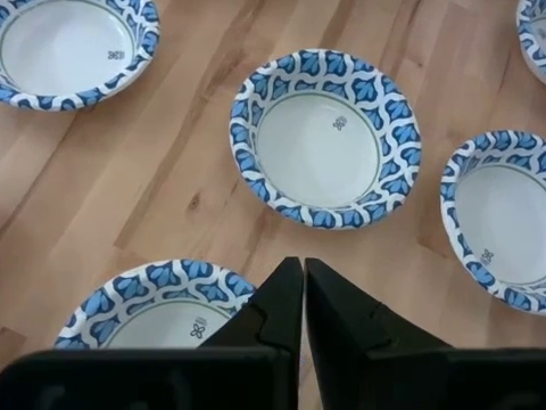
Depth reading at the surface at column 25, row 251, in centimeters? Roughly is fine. 32 centimetres from the camera.
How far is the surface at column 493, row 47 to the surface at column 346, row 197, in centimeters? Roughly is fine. Best guess: 31 centimetres.
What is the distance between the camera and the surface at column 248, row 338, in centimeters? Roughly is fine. About 6 centimetres from the camera.
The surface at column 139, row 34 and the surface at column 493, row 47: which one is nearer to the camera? Looks like the surface at column 139, row 34.
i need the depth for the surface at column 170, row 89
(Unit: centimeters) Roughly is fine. It's 39 centimetres away.
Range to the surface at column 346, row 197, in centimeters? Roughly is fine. 36 centimetres.
